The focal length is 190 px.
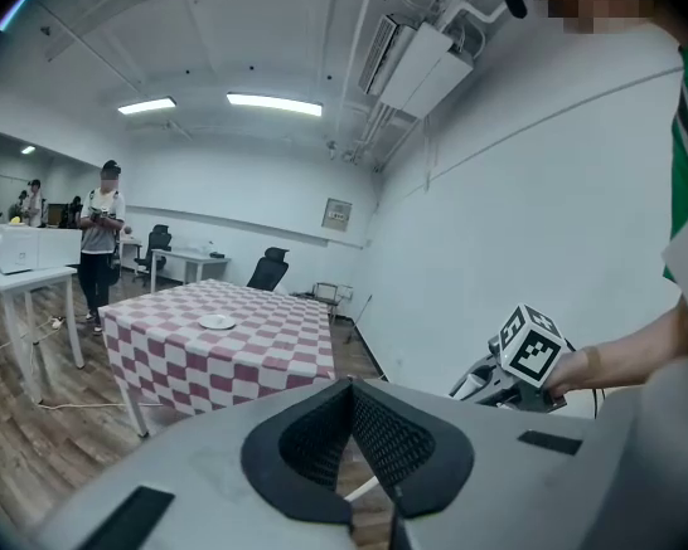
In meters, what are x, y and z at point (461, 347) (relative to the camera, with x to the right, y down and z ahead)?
(0.710, 0.433, 0.987)

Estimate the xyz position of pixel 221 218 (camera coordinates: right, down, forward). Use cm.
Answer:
(-223.9, -106.4, 311.0)

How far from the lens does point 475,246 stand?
106.1cm

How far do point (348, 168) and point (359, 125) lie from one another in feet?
2.948

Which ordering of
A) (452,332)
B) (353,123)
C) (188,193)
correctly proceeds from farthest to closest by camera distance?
(188,193) > (353,123) > (452,332)

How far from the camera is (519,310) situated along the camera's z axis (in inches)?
7.85

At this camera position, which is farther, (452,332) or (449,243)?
(449,243)

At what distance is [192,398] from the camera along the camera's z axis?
0.512 m

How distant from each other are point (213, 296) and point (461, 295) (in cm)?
154.9

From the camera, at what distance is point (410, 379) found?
1.390 metres

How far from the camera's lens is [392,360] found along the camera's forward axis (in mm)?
1739

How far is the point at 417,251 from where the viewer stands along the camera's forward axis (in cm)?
176.7

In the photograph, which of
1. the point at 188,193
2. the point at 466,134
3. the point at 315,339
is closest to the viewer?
the point at 315,339

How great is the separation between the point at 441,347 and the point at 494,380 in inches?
43.81

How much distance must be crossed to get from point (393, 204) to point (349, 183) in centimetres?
115.8

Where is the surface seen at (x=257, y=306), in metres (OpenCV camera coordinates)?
(-0.508, 0.181, 1.056)

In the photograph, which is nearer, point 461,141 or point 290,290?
point 461,141

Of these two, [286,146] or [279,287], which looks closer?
[279,287]

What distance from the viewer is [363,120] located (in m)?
2.348

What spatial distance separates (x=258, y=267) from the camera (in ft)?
6.877

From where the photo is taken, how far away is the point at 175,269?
3060 mm

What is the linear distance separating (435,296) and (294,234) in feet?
8.865

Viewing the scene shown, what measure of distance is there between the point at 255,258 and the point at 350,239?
1787 mm
